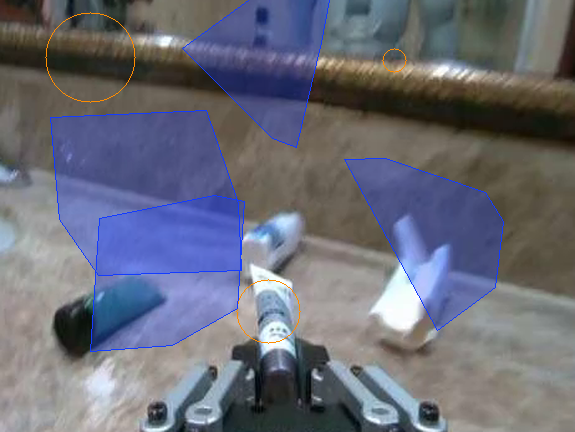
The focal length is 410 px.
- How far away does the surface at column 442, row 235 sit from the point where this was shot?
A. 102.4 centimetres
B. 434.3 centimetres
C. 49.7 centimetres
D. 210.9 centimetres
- C
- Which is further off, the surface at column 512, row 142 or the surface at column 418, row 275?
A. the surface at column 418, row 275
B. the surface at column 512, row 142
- B
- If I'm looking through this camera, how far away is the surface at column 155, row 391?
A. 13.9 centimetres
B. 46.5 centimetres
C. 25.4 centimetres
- C
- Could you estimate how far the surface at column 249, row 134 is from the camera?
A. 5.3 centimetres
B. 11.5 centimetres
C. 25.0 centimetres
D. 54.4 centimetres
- D
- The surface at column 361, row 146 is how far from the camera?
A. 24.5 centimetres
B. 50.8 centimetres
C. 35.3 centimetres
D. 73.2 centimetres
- B
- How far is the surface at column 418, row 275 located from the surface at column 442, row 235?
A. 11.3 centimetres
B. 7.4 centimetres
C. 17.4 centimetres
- A
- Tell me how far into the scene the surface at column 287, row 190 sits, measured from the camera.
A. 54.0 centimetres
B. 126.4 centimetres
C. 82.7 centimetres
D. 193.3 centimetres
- A
